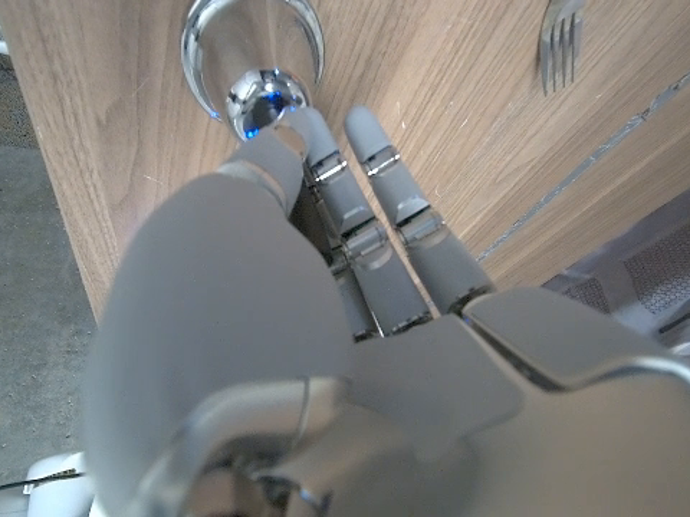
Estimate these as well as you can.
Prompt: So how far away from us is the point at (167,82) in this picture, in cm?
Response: That's 16.7 cm.

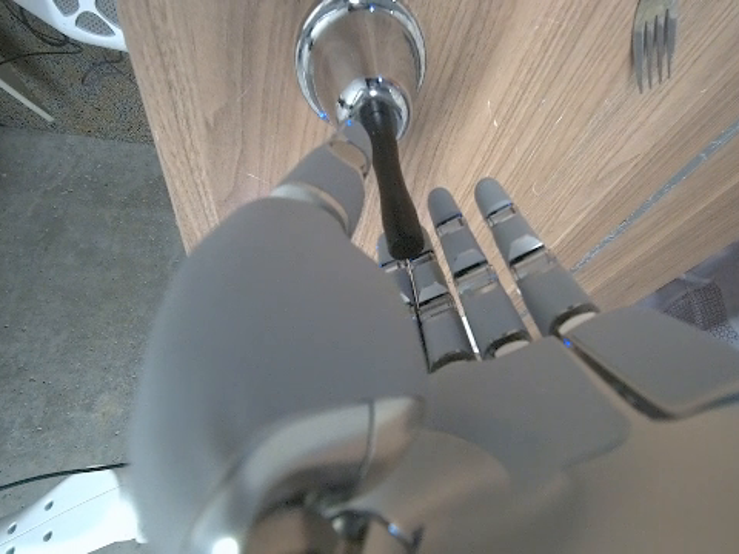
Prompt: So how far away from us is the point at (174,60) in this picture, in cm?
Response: That's 19.6 cm.

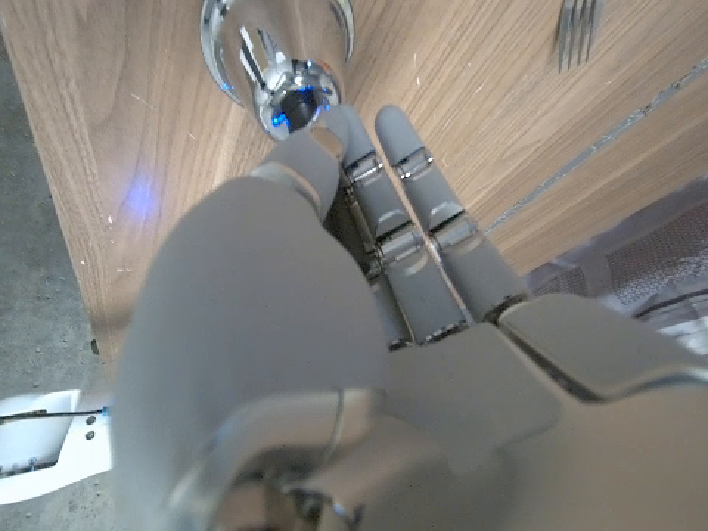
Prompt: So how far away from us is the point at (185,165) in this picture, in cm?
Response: That's 25.0 cm.

